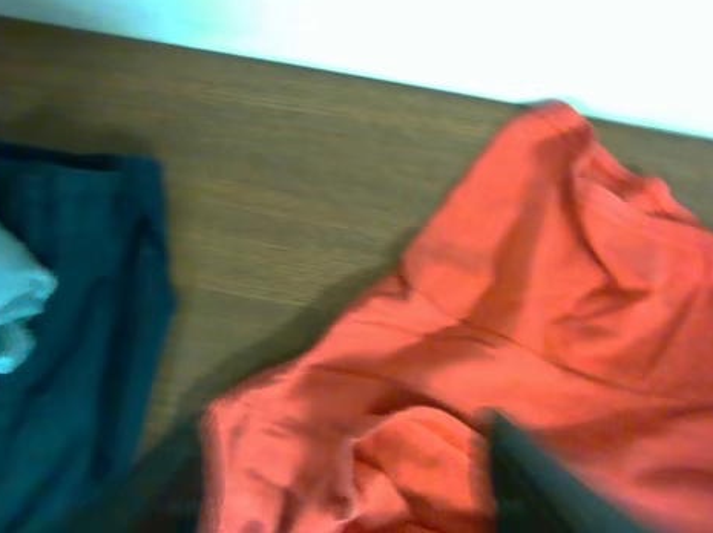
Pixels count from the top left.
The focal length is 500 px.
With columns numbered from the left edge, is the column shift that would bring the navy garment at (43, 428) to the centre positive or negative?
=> positive
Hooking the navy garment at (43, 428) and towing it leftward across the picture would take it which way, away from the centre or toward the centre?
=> away from the centre
